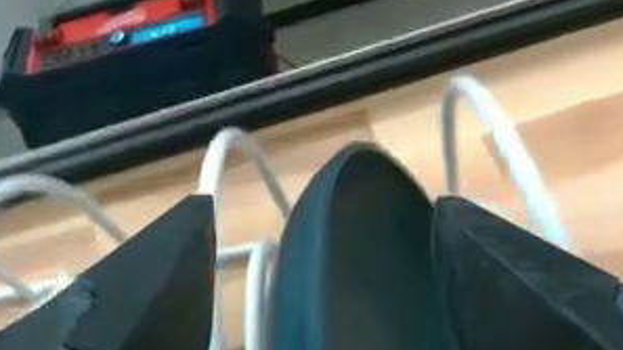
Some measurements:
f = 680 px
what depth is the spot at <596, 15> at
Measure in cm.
roughly 40.6 cm

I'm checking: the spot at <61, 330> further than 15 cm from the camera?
no

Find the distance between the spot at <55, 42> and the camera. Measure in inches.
roughly 48.8 in

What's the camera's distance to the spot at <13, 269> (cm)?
roughly 38.8 cm

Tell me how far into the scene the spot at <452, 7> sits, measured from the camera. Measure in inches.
roughly 65.0 in

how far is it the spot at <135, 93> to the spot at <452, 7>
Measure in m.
roughly 0.822 m

